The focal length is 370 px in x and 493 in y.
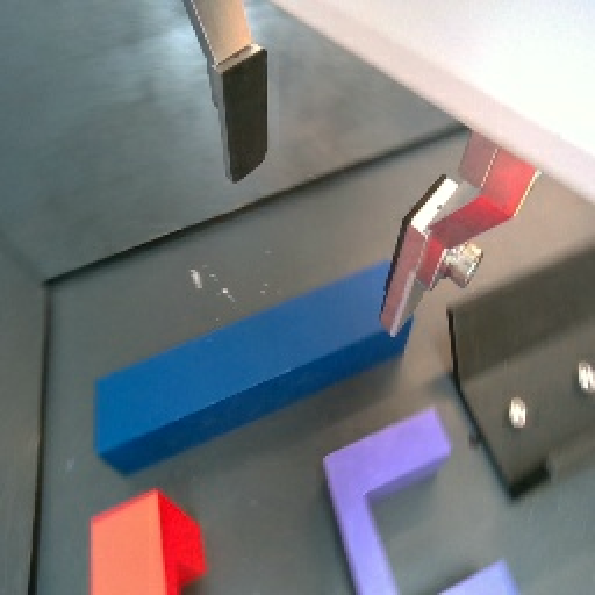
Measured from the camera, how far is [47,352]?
0.922ft

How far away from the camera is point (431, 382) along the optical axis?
0.247 meters

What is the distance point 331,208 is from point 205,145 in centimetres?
11.6

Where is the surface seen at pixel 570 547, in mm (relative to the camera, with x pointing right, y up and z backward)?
(155, -102, -200)

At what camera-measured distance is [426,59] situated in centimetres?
6.5

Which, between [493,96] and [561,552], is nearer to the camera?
[493,96]

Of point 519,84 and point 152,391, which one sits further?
point 152,391

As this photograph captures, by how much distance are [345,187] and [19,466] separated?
291mm

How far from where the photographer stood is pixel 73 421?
255mm

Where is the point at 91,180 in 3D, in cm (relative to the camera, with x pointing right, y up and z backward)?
(-16.5, 7.5, -29.9)

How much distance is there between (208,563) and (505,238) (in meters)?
0.283

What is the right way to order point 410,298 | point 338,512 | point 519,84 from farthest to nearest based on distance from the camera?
point 338,512, point 410,298, point 519,84

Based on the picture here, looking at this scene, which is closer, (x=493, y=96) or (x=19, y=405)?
(x=493, y=96)

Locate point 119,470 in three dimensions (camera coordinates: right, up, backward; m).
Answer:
(-0.107, -0.080, -0.227)

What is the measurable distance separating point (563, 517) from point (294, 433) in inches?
6.27

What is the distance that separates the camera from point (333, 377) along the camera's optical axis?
0.245 m

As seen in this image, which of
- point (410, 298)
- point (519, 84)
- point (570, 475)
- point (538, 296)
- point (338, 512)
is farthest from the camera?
point (538, 296)

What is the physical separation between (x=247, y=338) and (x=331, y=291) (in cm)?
5.9

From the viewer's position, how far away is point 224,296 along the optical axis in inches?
11.47

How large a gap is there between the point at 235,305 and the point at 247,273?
0.025m

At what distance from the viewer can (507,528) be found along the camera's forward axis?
0.205 meters

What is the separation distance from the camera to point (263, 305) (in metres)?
0.285

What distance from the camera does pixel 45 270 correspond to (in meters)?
0.304
